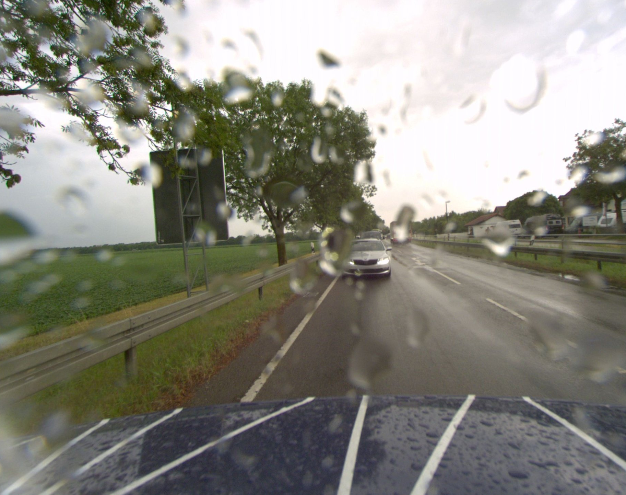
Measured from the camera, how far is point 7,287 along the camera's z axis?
30434 millimetres

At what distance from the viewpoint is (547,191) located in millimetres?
41488

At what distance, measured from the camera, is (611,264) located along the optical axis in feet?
26.1

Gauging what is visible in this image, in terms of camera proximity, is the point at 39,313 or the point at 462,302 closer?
the point at 462,302

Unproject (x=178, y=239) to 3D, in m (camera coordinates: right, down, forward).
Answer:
(-3.17, -0.21, 8.37)

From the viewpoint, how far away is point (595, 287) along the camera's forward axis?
25.0ft

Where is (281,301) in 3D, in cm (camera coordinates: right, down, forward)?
(-70, 136, 816)

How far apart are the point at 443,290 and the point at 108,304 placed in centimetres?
1583

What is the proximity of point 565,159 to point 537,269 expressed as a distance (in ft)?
75.8

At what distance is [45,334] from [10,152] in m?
8.98

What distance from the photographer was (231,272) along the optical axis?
93.8 ft

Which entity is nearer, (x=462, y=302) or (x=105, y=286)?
(x=462, y=302)

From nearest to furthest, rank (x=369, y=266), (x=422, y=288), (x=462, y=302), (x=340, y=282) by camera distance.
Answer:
(x=462, y=302) → (x=422, y=288) → (x=369, y=266) → (x=340, y=282)

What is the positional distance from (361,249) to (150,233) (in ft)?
26.0

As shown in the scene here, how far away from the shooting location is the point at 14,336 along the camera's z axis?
1230 cm

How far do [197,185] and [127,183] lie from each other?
2.85 m

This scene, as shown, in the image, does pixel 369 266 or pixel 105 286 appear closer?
pixel 369 266

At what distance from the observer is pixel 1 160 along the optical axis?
636cm

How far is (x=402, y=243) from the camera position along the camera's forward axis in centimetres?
4287

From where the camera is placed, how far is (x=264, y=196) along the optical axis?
2264 cm

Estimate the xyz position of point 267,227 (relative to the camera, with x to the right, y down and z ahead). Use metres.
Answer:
(-3.41, -1.66, 26.40)

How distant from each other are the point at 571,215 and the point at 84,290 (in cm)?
6125

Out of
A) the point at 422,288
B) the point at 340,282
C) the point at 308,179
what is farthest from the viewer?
the point at 308,179
